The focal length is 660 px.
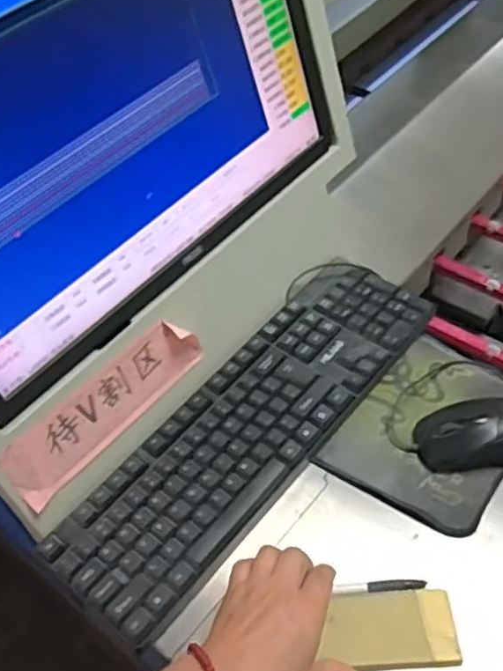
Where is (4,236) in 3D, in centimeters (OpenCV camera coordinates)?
(-17.6, -7.0, 46.4)

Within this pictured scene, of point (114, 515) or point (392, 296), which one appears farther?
point (392, 296)

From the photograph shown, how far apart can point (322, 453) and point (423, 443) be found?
8.8 cm

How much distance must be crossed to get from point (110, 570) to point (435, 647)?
0.817ft

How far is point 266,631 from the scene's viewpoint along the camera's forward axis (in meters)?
0.426

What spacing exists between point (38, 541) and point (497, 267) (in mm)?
854

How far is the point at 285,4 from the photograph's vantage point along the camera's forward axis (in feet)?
2.054

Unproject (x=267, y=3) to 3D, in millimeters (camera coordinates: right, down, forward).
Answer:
(13, -295, 603)

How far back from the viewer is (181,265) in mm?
590

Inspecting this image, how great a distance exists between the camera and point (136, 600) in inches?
19.56

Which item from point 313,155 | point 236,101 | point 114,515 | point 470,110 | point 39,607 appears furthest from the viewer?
point 39,607

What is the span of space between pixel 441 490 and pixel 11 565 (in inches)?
46.28

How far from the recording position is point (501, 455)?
0.579 metres

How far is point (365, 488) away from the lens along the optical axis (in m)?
0.575

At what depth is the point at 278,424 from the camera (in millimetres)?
595

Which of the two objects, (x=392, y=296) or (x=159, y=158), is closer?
(x=159, y=158)

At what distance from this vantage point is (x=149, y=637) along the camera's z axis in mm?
487

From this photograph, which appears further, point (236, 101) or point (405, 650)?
point (236, 101)

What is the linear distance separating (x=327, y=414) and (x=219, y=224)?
200mm

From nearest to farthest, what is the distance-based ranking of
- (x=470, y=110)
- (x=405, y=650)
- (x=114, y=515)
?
(x=405, y=650)
(x=114, y=515)
(x=470, y=110)

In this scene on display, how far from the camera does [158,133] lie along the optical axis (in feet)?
1.786

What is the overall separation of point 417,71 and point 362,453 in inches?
36.93

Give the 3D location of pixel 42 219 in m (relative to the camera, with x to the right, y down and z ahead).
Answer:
(-0.154, -0.085, 0.483)
